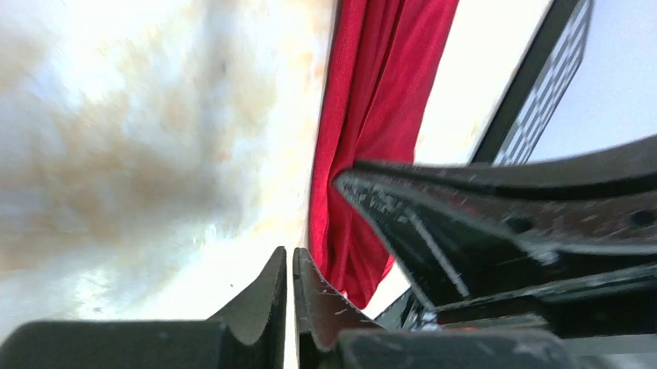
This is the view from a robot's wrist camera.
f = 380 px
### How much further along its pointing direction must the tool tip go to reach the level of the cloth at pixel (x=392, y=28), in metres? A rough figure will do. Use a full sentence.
Measured along the approach axis, the fingertips are short of the cloth at pixel (x=392, y=28) by 0.09 metres.

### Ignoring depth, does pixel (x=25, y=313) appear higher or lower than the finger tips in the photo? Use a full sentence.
Pixel (x=25, y=313) is lower in the photo.

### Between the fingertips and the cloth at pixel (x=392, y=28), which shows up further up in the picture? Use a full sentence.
The cloth at pixel (x=392, y=28) is further up in the picture.

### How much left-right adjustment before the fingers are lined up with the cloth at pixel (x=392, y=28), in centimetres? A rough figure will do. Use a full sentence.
With respect to the gripper tips, the lateral displacement of the cloth at pixel (x=392, y=28) is 5 centimetres to the right.

